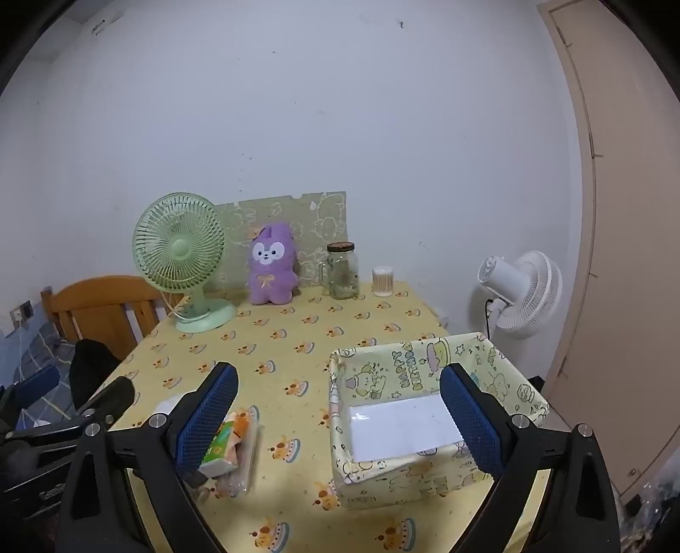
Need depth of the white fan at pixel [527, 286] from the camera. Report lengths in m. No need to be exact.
0.64 meters.
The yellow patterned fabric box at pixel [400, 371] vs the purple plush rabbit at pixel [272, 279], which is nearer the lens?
The yellow patterned fabric box.
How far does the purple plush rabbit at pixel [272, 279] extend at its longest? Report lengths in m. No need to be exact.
0.23 meters.
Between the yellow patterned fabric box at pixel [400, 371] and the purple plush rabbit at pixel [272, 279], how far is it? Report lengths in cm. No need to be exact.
46 centimeters.
